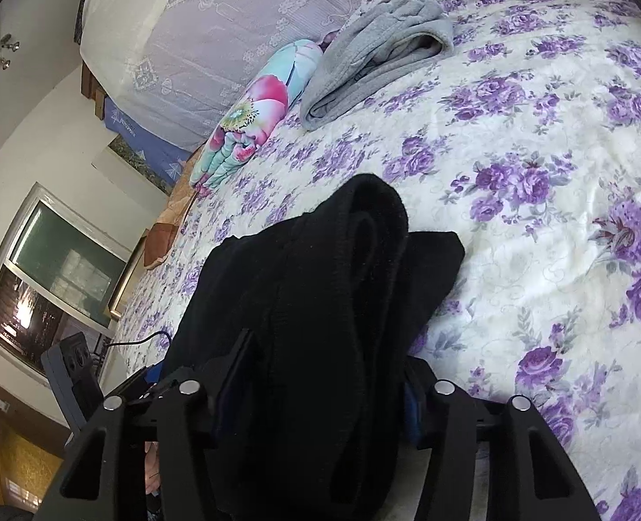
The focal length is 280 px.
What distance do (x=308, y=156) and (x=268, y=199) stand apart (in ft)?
0.247

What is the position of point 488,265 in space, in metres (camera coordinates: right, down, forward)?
(0.067, 0.002, 0.096)

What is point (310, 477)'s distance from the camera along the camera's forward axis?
0.067m

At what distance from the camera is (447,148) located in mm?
147

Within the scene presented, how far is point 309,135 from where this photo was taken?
14.34 inches

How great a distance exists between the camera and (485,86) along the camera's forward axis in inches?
5.85

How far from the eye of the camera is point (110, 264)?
1.528 meters

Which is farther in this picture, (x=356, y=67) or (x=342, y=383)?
(x=356, y=67)

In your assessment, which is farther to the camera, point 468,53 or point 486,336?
point 468,53

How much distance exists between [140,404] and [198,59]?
1.072 m

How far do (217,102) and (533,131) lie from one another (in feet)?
3.669

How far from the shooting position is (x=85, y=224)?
1.326m

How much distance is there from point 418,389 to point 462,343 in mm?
28

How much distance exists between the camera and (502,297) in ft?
0.282

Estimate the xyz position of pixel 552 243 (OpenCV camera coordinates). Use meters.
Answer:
(0.090, -0.007, 0.078)

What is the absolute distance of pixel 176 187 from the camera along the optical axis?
37.74 inches

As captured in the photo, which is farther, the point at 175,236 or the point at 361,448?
the point at 175,236

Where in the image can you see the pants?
[316,282]
